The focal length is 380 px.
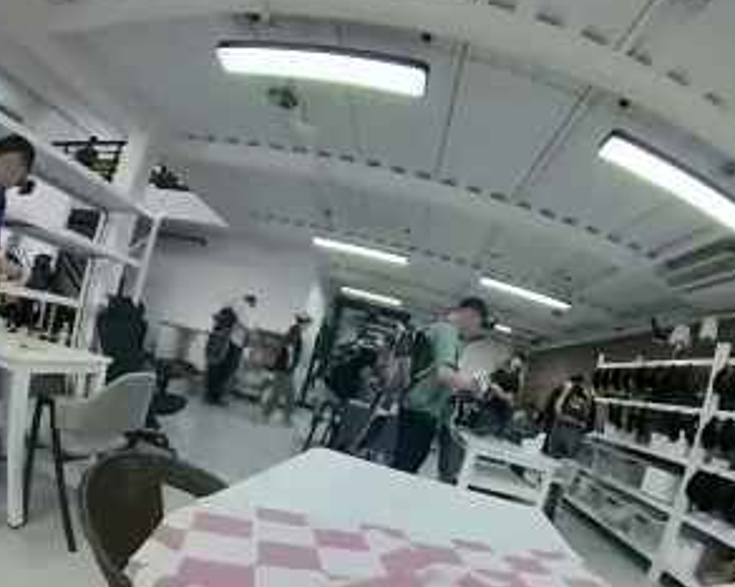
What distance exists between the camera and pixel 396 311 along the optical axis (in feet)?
17.639

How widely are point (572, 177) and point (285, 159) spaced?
2633mm

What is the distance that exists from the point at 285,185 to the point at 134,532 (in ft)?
13.865

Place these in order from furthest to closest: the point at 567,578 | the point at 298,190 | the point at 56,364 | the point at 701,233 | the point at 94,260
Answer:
the point at 298,190, the point at 94,260, the point at 701,233, the point at 56,364, the point at 567,578

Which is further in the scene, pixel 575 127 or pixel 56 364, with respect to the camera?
pixel 575 127

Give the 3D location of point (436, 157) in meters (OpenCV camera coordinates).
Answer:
(0.580, -1.198, 3.377)

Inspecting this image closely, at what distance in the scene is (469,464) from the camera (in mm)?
1935

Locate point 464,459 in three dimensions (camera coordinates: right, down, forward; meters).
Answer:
(0.557, 0.929, 1.964)

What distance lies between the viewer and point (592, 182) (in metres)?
2.876

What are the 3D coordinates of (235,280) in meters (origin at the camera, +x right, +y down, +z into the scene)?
(-1.849, -0.225, 5.391)

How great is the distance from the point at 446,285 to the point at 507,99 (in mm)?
3136

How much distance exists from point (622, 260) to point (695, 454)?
2.091m

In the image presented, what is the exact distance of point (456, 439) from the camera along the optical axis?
2.151 metres

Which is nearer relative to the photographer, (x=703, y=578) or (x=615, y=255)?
(x=703, y=578)

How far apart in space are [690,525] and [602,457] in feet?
4.560

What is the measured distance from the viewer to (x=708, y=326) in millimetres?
2615

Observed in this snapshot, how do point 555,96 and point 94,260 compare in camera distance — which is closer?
point 555,96

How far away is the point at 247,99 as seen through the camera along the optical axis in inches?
125.79

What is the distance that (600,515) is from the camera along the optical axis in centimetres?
296.5

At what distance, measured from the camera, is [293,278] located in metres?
5.298

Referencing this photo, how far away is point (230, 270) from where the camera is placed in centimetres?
541.7

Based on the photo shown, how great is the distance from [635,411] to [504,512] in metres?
3.377

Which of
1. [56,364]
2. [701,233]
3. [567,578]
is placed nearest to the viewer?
[567,578]
